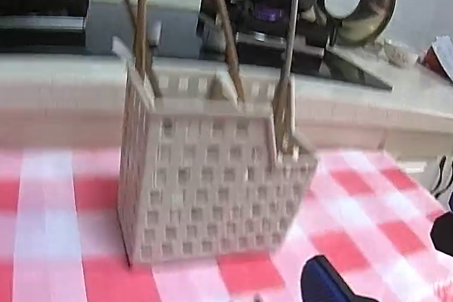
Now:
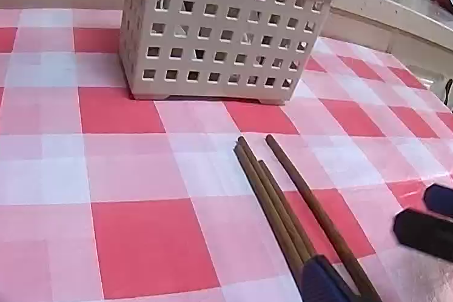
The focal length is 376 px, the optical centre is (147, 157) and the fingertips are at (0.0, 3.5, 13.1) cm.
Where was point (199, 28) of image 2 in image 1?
[191, 210]
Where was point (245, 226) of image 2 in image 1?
out of view
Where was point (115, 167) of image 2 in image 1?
out of view
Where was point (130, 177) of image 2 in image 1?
out of view
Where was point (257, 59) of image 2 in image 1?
[246, 227]
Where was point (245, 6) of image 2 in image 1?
[234, 186]
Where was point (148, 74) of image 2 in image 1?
[146, 250]
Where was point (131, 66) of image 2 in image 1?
[130, 240]
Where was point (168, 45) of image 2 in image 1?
[162, 226]
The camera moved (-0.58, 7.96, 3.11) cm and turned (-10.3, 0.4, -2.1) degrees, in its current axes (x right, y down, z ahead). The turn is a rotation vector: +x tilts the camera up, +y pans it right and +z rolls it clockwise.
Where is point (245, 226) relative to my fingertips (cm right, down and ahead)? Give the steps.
Match in image 1: out of view, so can't triangulate
Estimated depth ≈ 20.2 cm
Right of the camera ≈ 5.5 cm
Down from the camera ≈ 3.8 cm
From the fingertips = (right, down, depth) - fingertips = (5.5, 3.8, 20.2) - (0.0, 3.5, 13.1) = (5.5, 0.3, 7.1) cm
Between the fingers? no
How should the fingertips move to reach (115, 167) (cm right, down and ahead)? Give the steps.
Match in image 1: out of view, so can't triangulate
Estimated depth ≈ 22.0 cm
Right of the camera = (x - centre x) · depth / focal length = (115 - 147) · 22.0 / 376 = -1.9 cm
Down from the camera = (y - centre y) · depth / focal length = (167 - 157) · 22.0 / 376 = 0.6 cm
From the fingertips = (right, down, depth) - fingertips = (-1.9, 0.6, 22.0) - (0.0, 3.5, 13.1) = (-1.9, -2.9, 8.9) cm
Between the fingers? no
